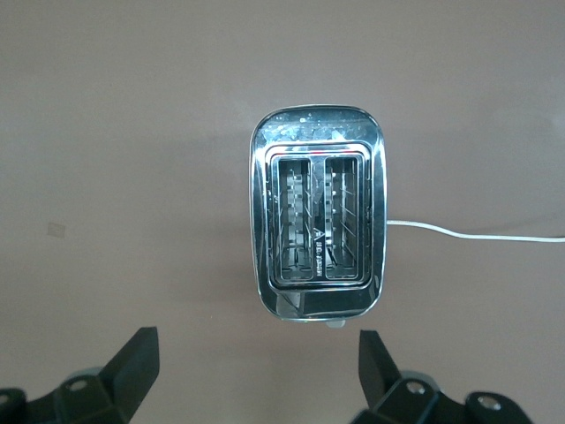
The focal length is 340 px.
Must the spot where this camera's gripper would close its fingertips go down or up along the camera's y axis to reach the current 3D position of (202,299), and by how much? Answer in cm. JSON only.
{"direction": "down", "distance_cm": 8.9}

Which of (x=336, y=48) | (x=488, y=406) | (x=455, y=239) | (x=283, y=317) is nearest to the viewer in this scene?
(x=488, y=406)

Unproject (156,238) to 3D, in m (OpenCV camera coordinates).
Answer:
(-0.218, 0.042, 0.579)

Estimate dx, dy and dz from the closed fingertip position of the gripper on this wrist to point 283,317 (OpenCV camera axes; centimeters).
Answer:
(1.0, 6.3, 24.0)

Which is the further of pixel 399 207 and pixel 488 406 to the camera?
pixel 399 207

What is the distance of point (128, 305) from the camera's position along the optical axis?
0.596 metres

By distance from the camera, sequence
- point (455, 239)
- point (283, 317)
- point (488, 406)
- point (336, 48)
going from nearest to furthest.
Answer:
1. point (488, 406)
2. point (283, 317)
3. point (336, 48)
4. point (455, 239)

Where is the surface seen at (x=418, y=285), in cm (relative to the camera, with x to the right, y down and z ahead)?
(23.1, 12.5, 58.8)

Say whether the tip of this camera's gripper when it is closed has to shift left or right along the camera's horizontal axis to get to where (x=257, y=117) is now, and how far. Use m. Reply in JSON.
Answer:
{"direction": "left", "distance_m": 0.034}

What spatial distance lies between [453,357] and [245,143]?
0.521 m

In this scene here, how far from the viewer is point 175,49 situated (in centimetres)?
54.0

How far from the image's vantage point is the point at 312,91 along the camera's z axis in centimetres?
54.6

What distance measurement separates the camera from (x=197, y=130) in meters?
0.556

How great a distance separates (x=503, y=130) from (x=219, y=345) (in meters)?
0.602

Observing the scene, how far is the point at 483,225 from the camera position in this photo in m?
0.572

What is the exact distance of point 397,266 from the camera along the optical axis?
0.583 metres

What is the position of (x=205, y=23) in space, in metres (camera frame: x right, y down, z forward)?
(-0.125, -0.299, 0.535)

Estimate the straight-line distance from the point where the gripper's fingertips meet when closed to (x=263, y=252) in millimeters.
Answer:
232

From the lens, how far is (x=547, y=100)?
543mm

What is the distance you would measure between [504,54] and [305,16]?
32.1 cm

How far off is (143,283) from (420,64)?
58.6cm

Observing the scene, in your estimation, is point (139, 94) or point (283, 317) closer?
point (283, 317)

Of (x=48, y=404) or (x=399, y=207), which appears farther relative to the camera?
(x=399, y=207)

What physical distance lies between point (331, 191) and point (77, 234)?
1.484 ft

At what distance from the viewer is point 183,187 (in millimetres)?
568

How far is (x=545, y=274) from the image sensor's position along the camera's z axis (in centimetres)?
58.1

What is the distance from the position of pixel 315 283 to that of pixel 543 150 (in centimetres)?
45.5
